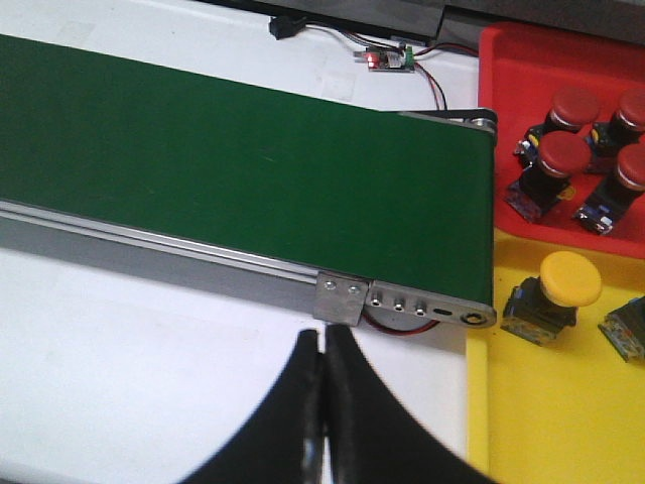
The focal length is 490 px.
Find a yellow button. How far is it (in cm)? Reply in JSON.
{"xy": [571, 284], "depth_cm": 30.8}
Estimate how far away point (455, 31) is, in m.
0.54
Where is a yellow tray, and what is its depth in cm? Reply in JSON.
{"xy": [556, 415], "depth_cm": 33.9}
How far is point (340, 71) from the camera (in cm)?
51.6
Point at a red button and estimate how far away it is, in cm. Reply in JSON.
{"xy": [576, 106], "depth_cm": 39.2}
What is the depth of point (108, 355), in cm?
34.2
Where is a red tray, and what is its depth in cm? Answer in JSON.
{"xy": [527, 61], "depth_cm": 52.3}
